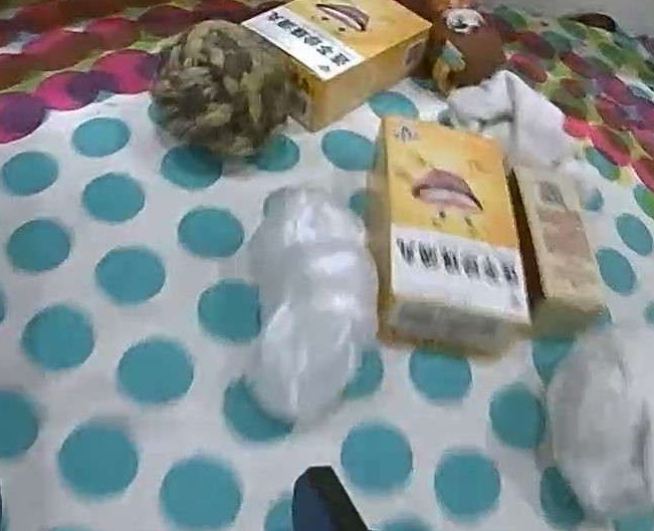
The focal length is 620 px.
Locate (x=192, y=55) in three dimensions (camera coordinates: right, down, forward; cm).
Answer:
(-4.6, -7.8, 21.5)

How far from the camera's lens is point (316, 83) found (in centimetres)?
24.6

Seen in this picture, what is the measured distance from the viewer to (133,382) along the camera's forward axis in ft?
0.61

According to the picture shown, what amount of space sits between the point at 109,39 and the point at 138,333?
16.5 cm

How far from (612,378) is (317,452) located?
0.316ft

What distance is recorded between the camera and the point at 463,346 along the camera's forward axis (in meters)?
0.21

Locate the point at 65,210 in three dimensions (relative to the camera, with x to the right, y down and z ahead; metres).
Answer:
(-0.097, -0.022, 0.215)

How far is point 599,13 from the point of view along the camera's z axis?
0.41 meters

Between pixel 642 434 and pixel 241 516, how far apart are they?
0.13m

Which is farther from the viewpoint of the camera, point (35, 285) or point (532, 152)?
point (532, 152)

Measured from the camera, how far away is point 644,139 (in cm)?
33.5

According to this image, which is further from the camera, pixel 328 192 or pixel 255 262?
pixel 328 192

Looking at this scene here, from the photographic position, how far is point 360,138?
27.1 cm

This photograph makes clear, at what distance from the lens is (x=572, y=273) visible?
0.22m

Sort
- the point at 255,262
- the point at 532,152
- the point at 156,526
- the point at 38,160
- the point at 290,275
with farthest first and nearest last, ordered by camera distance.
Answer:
the point at 532,152, the point at 38,160, the point at 255,262, the point at 290,275, the point at 156,526

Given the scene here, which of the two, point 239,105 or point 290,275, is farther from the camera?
point 239,105

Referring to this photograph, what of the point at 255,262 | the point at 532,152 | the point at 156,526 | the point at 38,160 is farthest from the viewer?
the point at 532,152

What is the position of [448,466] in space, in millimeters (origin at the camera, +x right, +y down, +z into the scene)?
(43, 64, 195)

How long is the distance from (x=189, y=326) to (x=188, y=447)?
42mm

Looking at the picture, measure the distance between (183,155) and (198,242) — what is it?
0.04 meters

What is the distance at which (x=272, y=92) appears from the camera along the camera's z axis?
22.4cm

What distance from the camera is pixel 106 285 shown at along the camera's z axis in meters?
0.20

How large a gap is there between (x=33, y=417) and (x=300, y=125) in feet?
0.54
